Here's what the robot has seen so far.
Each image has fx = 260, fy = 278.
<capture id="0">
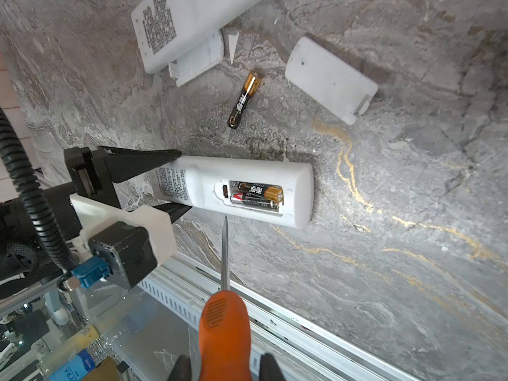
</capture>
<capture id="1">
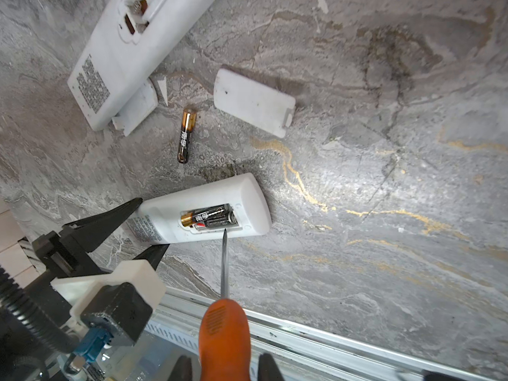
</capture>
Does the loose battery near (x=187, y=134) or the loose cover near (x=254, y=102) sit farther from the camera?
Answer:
loose battery
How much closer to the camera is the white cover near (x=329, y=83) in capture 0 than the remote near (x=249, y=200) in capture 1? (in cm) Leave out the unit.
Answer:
3.4
